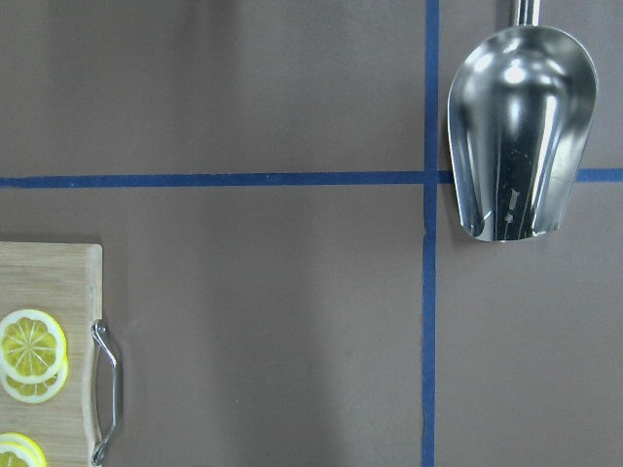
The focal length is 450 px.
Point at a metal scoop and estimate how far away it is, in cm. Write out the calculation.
Location: (522, 126)
Endpoints: (491, 241), (538, 24)
Size in pixels = √((538 - 491)² + (241 - 24)²) = 222 px
True size ≈ 15.3 cm
Depth = focal length × true size / size in pixels = 450 × 15.3 / 222 = 31.0 cm
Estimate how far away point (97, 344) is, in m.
0.366
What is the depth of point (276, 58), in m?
0.356
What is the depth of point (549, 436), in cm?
34.8
